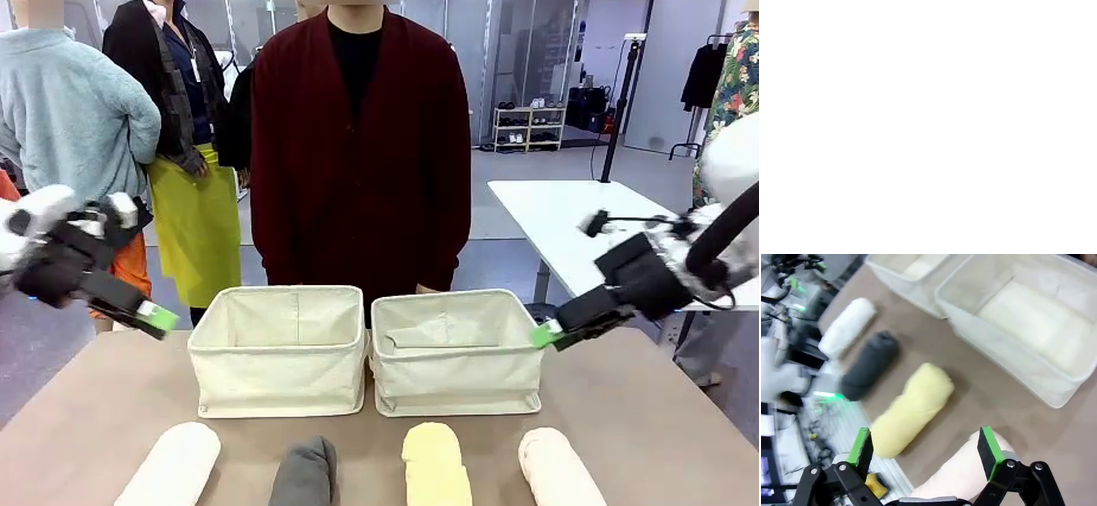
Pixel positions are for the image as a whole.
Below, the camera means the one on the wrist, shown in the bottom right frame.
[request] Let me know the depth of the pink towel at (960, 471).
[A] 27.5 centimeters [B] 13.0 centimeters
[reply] [A] 27.5 centimeters
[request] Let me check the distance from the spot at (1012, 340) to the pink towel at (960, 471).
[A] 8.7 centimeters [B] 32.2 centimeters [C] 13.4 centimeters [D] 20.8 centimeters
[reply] [D] 20.8 centimeters
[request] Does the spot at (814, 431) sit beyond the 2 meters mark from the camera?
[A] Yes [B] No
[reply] [B] No
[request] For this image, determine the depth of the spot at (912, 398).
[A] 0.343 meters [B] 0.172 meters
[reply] [A] 0.343 meters
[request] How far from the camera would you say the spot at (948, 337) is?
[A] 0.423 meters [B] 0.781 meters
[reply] [A] 0.423 meters
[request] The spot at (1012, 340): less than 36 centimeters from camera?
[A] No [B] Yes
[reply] [B] Yes
